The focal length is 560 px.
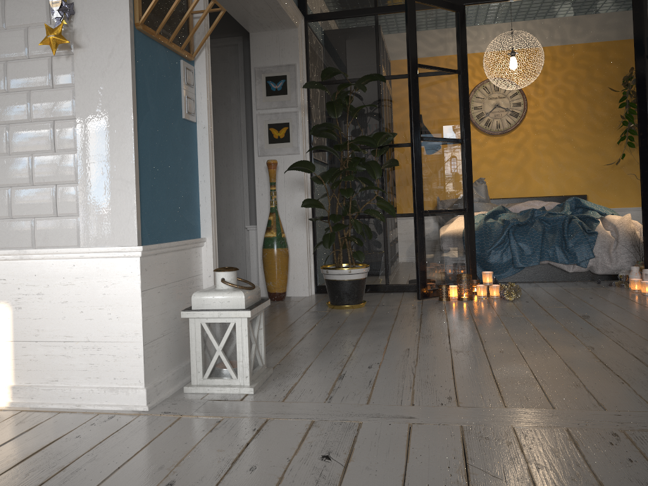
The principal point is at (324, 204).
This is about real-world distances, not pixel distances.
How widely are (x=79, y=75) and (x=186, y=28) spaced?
62 cm

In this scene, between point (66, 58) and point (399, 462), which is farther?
point (66, 58)

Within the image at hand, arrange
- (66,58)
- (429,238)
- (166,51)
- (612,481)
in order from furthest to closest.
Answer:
1. (429,238)
2. (166,51)
3. (66,58)
4. (612,481)

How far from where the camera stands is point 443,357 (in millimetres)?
2579

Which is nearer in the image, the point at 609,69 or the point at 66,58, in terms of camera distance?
the point at 66,58

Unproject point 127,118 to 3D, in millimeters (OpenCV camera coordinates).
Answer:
(-713, -315, 2032)

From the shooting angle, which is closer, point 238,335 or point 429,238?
point 238,335

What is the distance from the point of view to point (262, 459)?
159 centimetres

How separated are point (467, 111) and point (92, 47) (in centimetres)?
318

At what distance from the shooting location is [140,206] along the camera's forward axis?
2.07 m

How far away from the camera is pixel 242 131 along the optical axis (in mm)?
5041

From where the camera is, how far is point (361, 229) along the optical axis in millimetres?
3949

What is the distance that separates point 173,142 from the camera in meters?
2.36

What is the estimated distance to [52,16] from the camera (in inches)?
80.9

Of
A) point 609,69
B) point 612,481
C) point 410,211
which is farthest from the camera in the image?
point 609,69

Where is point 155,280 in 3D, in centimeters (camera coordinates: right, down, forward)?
(-65, 29, 215)

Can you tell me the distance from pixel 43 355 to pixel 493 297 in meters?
3.05

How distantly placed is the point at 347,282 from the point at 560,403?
210 cm

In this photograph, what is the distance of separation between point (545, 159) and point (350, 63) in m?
3.41

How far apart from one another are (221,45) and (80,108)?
10.6 feet

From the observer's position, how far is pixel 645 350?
8.43 feet

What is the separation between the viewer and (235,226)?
16.9ft

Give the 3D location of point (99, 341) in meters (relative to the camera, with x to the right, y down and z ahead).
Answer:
(-0.83, 0.51, 2.08)
